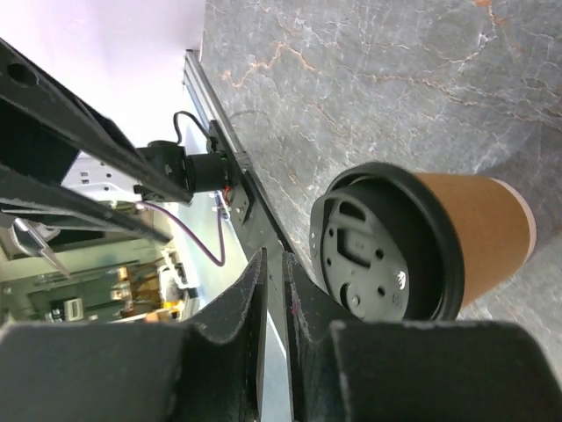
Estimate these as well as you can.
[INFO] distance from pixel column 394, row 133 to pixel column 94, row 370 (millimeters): 263
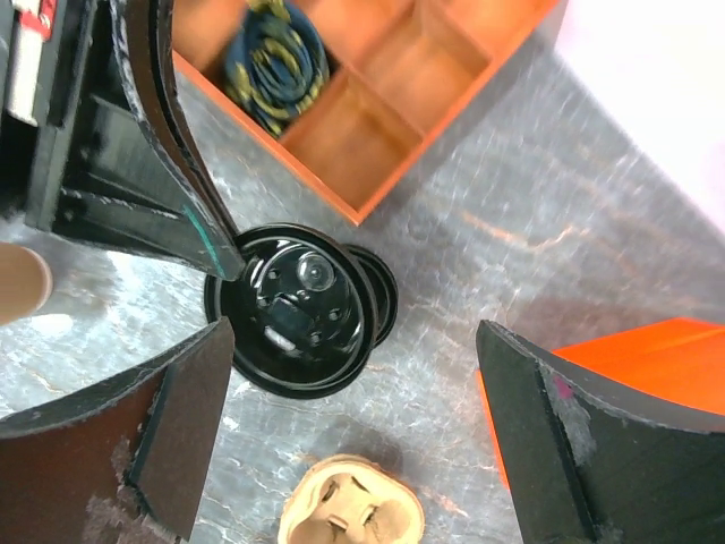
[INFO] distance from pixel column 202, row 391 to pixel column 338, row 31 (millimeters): 364
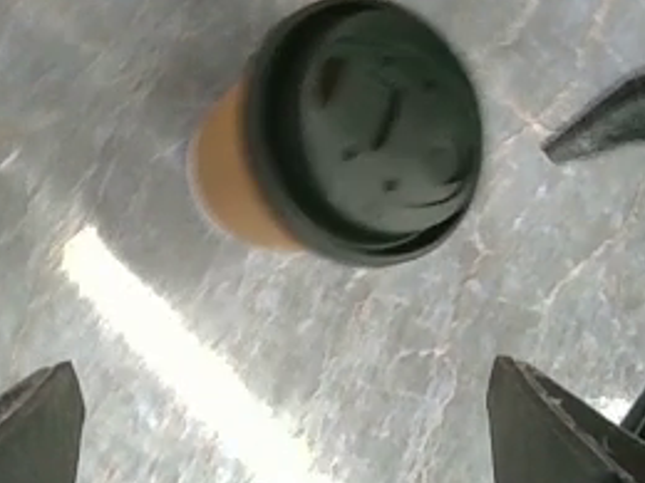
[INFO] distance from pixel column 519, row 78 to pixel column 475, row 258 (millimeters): 92
